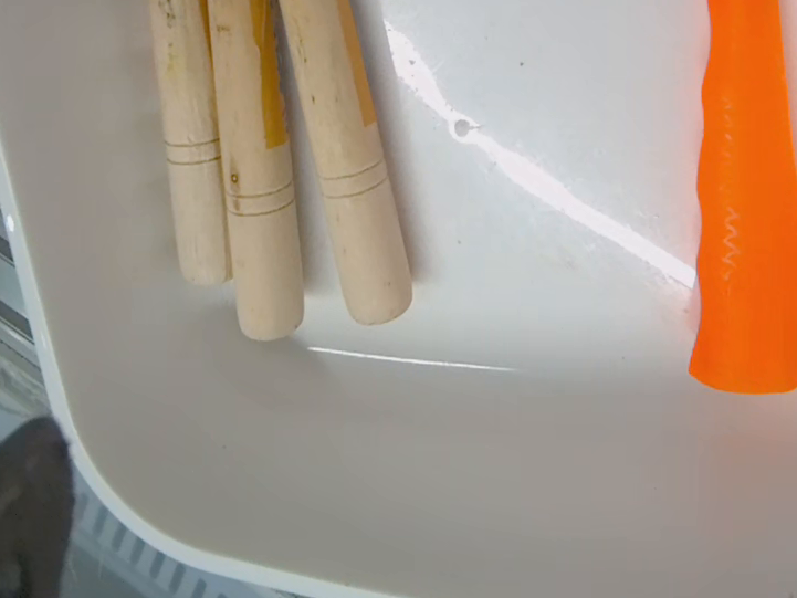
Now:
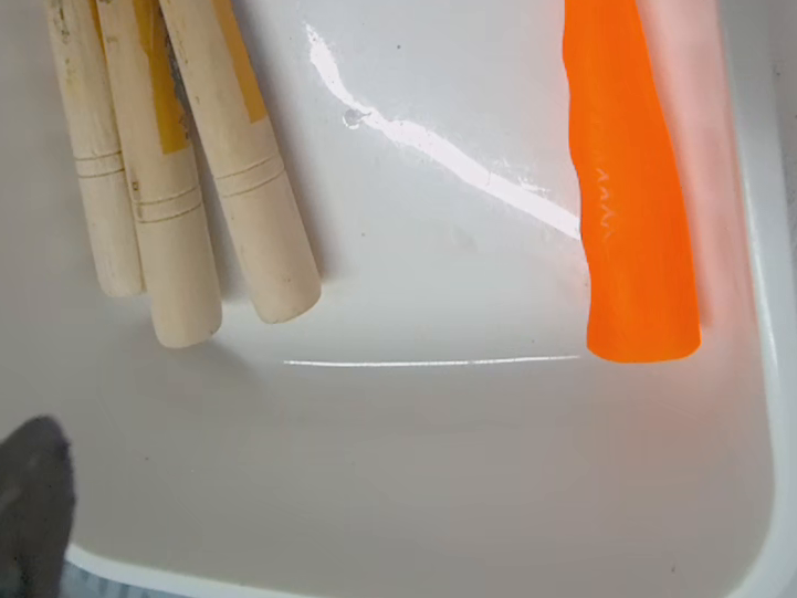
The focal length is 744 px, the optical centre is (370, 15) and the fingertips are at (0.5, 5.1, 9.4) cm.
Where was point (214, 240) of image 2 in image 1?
[302, 236]
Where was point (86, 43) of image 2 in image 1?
[191, 29]
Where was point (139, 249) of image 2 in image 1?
[229, 239]
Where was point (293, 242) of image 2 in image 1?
[393, 248]
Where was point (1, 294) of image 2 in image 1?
[91, 277]
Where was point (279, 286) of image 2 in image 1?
[379, 290]
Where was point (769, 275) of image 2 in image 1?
out of view
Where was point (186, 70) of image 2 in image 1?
[302, 68]
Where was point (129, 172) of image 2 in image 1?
[227, 163]
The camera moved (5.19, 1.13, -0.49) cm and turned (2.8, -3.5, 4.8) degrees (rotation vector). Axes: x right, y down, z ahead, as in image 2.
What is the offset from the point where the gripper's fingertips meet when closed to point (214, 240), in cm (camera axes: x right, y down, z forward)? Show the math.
In image 1: (302, 236)
Lens distortion: small
Without the rotation = (302, 236) rotated by (-2.8, 3.5, -4.8) degrees = (367, 279)
Shift in x = 367 - 214 = 153 px
Pixels from centre = 367 - 370 = -3 px
Depth = (focal length * move right - pixels from centre * move ahead) / shift = (744 * 5.19 - (-3) * (-0.49)) / 153 = (3861.36 - 1.47) / 153 = 3859.89 / 153 = 25.2 cm
Right of the camera ≈ -5.3 cm
Down from the camera ≈ 7.1 cm
Offset = (right, down, depth) - fingertips = (-5.3, 7.1, 25.2) - (0.5, 5.1, 9.4) = (-5.8, 2.0, 15.8) cm
Between the fingers? no
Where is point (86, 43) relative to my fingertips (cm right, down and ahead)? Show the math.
In image 1: (191, 29)
Lens distortion: small
Without the rotation = (191, 29) rotated by (-2.8, 3.5, -4.8) degrees = (241, 78)
Shift in x = 241 - 86 = 155 px
Pixels from centre = 241 - 370 = -129 px
Depth = (focal length * move right - pixels from centre * move ahead) / shift = (744 * 5.19 - (-129) * (-0.49)) / 155 = (3861.36 - 63.21) / 155 = 3798.15 / 155 = 24.5 cm
Right of the camera = (x - centre x) * depth / focal length = (86 - 370) * 24.5 / 744 = -9.4 cm
Down from the camera = (y - centre y) * depth / focal length = (43 - 15) * 24.5 / 744 = 0.9 cm
Offset = (right, down, depth) - fingertips = (-9.4, 0.9, 24.5) - (0.5, 5.1, 9.4) = (-9.9, -4.2, 15.1) cm
Between the fingers? no
